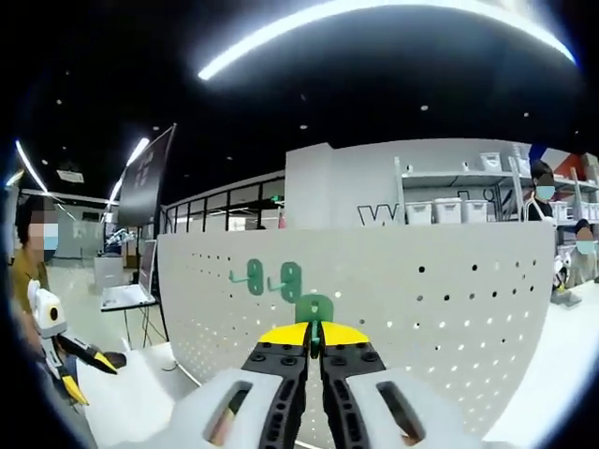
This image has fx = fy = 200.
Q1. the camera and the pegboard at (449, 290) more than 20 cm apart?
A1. nope

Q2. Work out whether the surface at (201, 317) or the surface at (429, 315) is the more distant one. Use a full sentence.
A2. Out of the surface at (201, 317) and the surface at (429, 315), the one further from the camera is the surface at (201, 317).

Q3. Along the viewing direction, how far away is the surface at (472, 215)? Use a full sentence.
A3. In this image, the depth of the surface at (472, 215) is roughly 153.4 cm.

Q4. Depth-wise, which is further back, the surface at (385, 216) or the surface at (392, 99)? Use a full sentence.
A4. Given the surface at (385, 216) and the surface at (392, 99), the farther one from the lens is the surface at (385, 216).

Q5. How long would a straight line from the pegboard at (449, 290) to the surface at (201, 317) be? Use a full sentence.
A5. Taking depth into account, the pegboard at (449, 290) and the surface at (201, 317) are 36.3 cm apart.

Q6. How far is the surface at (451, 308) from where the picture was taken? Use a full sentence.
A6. The camera is separated from the surface at (451, 308) by 13.3 cm.

